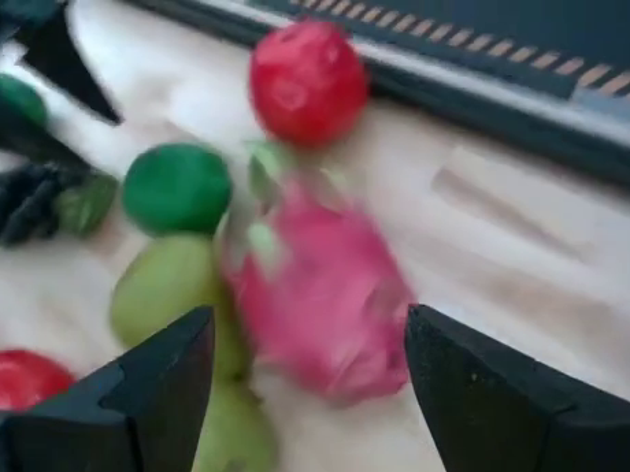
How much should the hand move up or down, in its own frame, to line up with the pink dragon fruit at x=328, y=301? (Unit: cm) Down by 3.6 cm.
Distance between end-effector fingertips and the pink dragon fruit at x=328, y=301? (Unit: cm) About 9.1 cm.
